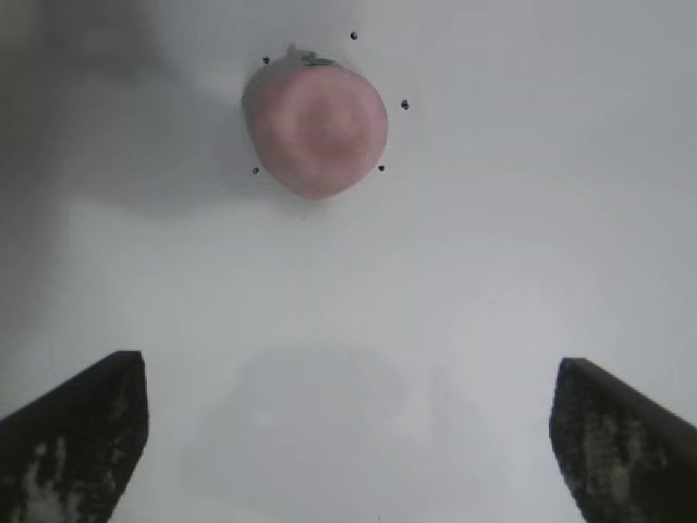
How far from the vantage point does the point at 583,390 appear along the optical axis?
0.109 meters

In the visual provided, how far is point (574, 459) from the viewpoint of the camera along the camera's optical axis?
112 mm

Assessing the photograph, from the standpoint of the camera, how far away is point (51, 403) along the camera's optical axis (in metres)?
0.092

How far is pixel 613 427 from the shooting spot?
9.9cm

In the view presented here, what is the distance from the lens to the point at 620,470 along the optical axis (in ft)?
0.319

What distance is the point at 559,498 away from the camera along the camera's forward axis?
0.253 meters

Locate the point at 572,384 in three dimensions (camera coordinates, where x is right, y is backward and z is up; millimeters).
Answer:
(44, -114, -27)

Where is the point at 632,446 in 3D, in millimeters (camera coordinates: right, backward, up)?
(46, -93, -33)

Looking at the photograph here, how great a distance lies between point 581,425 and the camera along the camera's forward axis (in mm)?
110

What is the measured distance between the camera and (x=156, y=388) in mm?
246

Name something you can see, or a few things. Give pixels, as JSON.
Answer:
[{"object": "peach", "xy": [318, 126]}]
